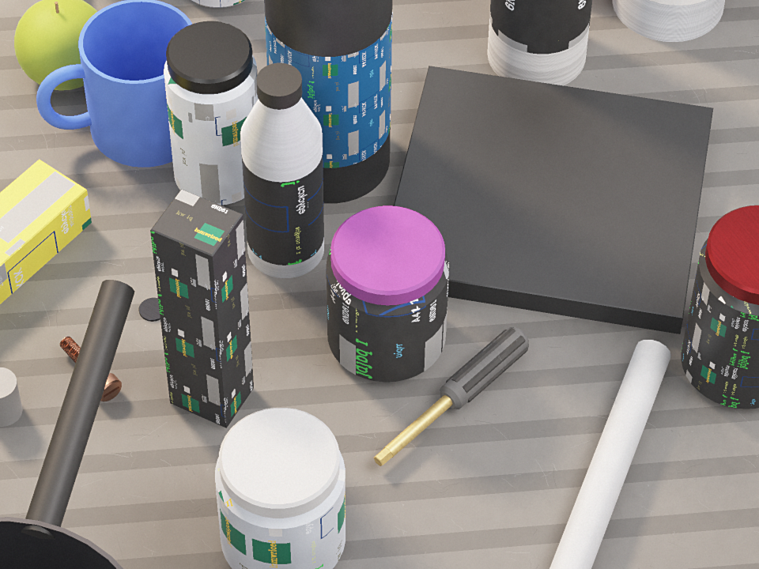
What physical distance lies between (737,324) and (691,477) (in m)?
0.114

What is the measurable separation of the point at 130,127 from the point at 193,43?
105 millimetres

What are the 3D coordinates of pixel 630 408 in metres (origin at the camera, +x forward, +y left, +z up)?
(1.521, -0.168, -0.083)

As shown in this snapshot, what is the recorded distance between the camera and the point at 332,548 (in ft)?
4.746

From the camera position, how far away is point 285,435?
1415mm

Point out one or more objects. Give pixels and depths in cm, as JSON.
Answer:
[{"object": "bottle", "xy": [283, 176], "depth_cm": 153.1}, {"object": "coin", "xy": [149, 310], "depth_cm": 159.8}]

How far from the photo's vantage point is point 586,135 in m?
1.677

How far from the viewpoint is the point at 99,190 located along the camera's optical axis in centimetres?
166.7

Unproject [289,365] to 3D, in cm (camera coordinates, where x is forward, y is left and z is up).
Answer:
(157.2, 6.2, -5.6)

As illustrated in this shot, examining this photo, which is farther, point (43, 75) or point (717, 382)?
point (43, 75)

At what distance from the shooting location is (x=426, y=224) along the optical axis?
1519 millimetres

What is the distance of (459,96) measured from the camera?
170.0cm

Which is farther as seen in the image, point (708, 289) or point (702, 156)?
point (702, 156)

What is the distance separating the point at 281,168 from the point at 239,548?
0.262 meters

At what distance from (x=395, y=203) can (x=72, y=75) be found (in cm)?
25.0

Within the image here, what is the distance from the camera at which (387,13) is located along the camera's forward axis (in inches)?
60.74

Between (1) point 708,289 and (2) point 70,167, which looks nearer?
(1) point 708,289

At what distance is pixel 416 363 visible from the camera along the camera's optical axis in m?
1.548
